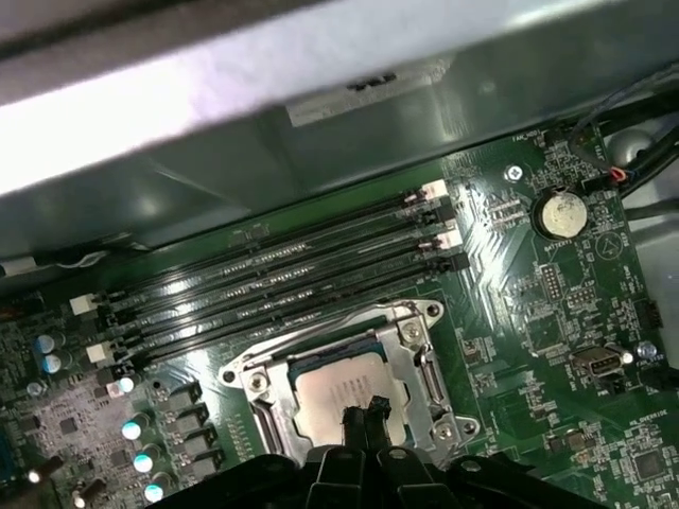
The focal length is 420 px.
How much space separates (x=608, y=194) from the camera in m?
0.188

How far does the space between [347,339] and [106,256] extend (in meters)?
0.106

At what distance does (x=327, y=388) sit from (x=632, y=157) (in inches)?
7.10

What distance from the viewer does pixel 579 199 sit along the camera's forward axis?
0.595 ft

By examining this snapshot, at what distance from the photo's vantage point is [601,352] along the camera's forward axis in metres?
0.184

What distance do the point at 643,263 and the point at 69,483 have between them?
0.288 metres

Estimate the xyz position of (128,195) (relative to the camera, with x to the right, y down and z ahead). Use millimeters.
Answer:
(-52, -16, 103)

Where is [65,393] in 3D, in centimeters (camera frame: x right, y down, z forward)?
(-12.2, 6.0, 18.5)

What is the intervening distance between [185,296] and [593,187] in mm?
186

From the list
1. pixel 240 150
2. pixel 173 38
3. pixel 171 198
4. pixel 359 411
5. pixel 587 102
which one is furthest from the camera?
pixel 587 102

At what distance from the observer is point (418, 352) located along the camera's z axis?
0.183 m

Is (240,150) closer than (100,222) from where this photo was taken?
Yes

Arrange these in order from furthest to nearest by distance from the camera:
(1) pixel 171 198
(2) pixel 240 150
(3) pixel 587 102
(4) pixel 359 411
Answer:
(3) pixel 587 102 → (4) pixel 359 411 → (1) pixel 171 198 → (2) pixel 240 150

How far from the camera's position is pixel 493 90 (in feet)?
0.349

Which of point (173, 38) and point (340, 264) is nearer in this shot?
point (173, 38)

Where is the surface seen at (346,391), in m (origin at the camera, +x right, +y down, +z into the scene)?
(0.004, 0.056, 0.180)

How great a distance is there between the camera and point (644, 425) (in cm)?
19.2

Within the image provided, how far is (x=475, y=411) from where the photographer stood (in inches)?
7.47

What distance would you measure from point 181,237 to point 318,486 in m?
0.128

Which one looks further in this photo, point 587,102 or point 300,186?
point 587,102

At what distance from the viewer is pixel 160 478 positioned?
184 millimetres

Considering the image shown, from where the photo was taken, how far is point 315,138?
9.7cm

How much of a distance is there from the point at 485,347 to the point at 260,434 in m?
0.108
